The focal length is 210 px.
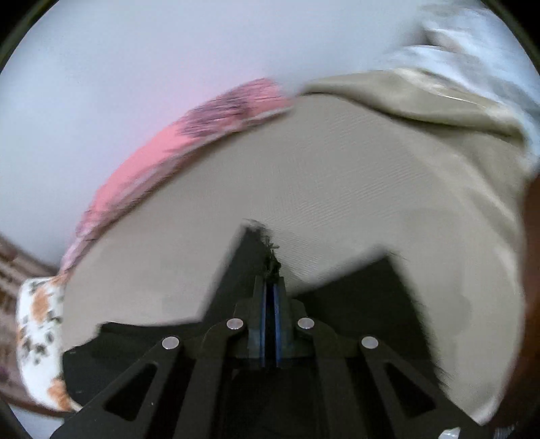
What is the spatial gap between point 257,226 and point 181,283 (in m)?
0.147

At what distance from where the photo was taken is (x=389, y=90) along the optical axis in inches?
12.25

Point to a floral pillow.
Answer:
(36, 334)

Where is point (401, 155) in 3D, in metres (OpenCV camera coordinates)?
(0.197, -0.107, 0.246)

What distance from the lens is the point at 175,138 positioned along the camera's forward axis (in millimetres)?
369

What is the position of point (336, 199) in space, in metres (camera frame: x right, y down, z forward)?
(0.089, -0.038, 0.258)

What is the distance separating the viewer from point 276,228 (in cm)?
27.3

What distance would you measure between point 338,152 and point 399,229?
15.2 centimetres

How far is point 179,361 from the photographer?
6.1cm

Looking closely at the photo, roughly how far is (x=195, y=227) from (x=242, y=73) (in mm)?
419

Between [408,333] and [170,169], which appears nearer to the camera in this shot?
[408,333]

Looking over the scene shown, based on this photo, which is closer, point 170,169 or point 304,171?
point 304,171

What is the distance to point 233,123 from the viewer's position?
1.195ft

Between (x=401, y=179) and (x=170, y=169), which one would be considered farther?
(x=170, y=169)

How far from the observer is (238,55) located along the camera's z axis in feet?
1.266

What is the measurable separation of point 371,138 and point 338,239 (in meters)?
0.185

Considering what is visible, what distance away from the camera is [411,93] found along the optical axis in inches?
12.53

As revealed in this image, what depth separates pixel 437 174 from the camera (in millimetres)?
209
